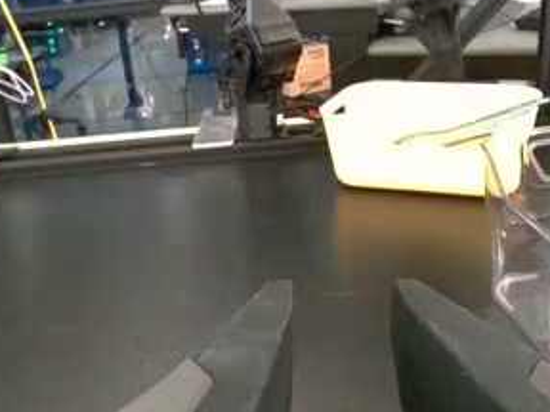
Prompt: What is the direct line distance between the surface at <102, 325> and the surface at <2, 353> in centimetres? Number only.
Response: 6.5

Prompt: i need the depth for the surface at <482, 231>
Answer in centimetres. Number only.
Response: 51.1

Prompt: Give me the depth of the surface at <338, 189>. Answer in centimetres. Number only.
Response: 62.2

Prompt: Distance of the surface at <316, 376> relative to the surface at <465, 285> in centimetres? Number only.
Response: 14.3

